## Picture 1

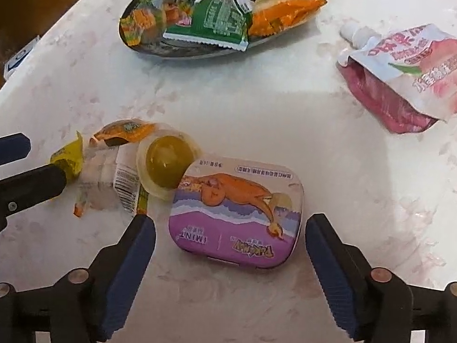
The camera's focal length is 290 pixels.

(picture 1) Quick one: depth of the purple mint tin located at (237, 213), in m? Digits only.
0.117
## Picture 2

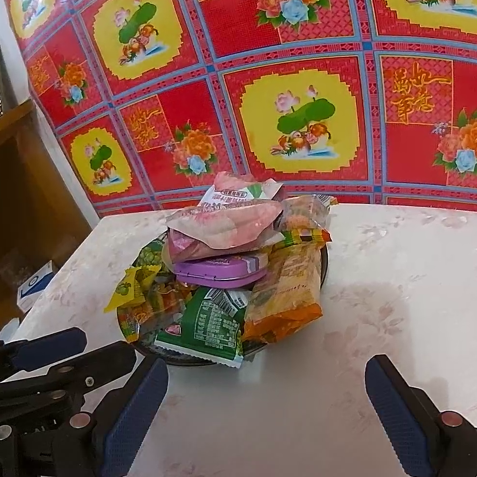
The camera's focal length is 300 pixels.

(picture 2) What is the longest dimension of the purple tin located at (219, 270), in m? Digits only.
0.058
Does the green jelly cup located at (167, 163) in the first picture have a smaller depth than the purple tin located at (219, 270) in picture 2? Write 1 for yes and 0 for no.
1
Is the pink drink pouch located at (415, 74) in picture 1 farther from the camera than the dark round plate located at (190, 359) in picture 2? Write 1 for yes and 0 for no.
0
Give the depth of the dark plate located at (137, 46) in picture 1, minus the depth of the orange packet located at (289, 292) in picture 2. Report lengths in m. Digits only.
0.034
